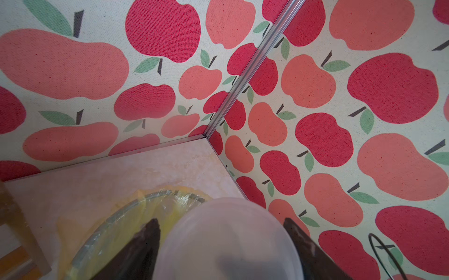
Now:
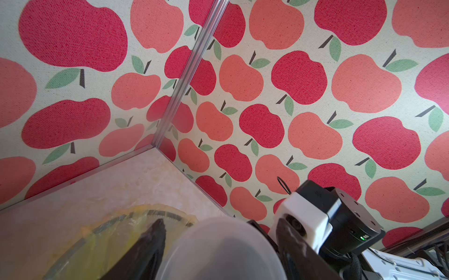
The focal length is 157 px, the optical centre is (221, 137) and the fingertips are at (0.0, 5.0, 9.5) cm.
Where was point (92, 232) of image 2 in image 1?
[144, 197]
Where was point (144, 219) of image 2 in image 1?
[185, 201]
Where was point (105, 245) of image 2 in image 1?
[152, 211]
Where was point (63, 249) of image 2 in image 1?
[123, 203]
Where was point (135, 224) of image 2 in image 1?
[177, 202]
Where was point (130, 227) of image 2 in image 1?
[173, 203]
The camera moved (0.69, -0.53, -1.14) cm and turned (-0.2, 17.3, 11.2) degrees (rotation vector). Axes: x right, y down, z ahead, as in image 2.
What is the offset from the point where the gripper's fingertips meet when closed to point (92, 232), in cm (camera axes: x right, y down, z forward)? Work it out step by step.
Match in image 1: (144, 197)
Lens distortion: small
Without the rotation = (144, 197) rotated by (0.2, -17.3, -11.2) degrees = (91, 231)
Parallax in x = 91 − 92 = -1 px, too small to triangulate
Depth by eye ≈ 19.8 cm
Right of the camera ≈ -16.3 cm
Down from the camera ≈ 11.3 cm
Offset = (right, down, depth) − fingertips = (-16.3, 11.3, 19.8) − (0.0, 5.0, 9.5) = (-16.3, 6.3, 10.3) cm
Would the fingertips close on that exact spot? no
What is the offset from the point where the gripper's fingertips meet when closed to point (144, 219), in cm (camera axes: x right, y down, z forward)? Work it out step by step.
Match in image 1: (185, 201)
Lens distortion: small
Without the rotation = (185, 201) rotated by (0.2, -17.3, -11.2) degrees = (146, 219)
Parallax in x = 146 − 144 = 2 px, too small to triangulate
Depth by eye ≈ 24.1 cm
Right of the camera ≈ -11.9 cm
Down from the camera ≈ 11.9 cm
Offset = (right, down, depth) − fingertips = (-11.9, 11.9, 24.1) − (0.0, 5.0, 9.5) = (-11.9, 6.9, 14.6) cm
Would the fingertips close on that exact spot? no
